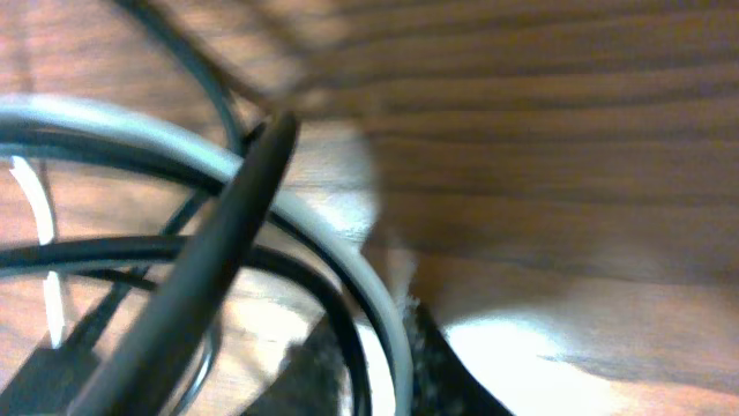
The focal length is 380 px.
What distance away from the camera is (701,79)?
2.46 inches

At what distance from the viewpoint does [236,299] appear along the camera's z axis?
0.11 m

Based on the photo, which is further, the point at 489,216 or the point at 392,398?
the point at 392,398

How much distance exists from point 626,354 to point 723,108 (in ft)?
0.17

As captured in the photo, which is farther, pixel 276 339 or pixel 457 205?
pixel 276 339

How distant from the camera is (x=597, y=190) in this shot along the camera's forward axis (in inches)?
2.85

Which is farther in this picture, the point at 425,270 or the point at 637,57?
the point at 425,270

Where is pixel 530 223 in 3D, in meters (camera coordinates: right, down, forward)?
(0.034, 0.004, 0.078)

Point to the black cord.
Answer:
[140,245]

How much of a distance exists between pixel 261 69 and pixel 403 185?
0.04m

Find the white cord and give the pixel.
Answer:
(140, 125)

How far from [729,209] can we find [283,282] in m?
0.10

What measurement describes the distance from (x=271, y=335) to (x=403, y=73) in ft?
0.27

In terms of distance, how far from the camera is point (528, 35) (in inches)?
2.64

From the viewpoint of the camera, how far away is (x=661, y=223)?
7.2cm

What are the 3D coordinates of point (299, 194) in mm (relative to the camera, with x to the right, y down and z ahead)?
(-16, -3, 91)

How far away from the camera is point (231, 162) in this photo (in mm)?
91

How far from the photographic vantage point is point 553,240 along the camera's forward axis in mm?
78

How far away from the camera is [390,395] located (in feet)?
0.35
